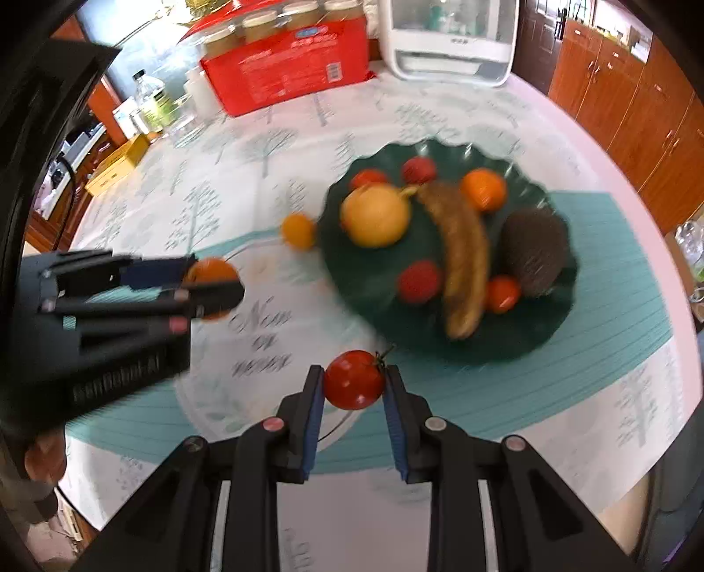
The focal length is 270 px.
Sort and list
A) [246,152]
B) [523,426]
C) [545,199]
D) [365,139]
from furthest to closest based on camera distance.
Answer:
[246,152] → [365,139] → [545,199] → [523,426]

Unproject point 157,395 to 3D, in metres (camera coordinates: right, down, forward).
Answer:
(-0.198, 0.094, 0.207)

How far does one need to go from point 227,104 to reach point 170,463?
541 millimetres

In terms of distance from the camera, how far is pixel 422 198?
8.79 inches

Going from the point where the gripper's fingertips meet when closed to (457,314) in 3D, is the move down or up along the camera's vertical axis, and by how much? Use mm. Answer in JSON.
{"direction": "up", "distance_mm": 28}

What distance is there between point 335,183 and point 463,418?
0.23m

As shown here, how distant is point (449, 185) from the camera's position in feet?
0.69

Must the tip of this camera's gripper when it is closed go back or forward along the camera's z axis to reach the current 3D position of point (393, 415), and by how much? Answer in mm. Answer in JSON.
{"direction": "back", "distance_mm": 34}

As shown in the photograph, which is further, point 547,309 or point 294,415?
point 547,309

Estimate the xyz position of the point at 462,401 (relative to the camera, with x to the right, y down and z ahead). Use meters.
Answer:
(0.083, 0.075, 0.183)

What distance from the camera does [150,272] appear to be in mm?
126

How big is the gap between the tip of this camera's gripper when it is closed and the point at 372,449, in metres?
0.09

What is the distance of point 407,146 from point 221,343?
27.6 cm

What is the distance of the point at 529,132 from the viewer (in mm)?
295

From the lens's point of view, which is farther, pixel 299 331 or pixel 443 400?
pixel 299 331

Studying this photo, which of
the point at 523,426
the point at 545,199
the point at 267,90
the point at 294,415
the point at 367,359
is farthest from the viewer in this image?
the point at 267,90

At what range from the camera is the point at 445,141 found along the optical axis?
11.46 inches

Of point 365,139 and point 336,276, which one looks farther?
point 365,139

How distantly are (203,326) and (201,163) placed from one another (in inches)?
11.37

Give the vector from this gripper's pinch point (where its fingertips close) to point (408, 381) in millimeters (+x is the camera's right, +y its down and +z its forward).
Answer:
(40, 23, 64)

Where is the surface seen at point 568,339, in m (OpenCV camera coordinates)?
(0.196, 0.033, 0.185)

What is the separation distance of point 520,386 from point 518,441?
0.469ft

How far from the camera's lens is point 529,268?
0.551 ft

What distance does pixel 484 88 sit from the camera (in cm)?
35.9

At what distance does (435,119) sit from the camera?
1.029 ft

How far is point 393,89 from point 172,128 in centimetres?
42.6

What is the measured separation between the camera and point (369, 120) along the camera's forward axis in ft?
1.06
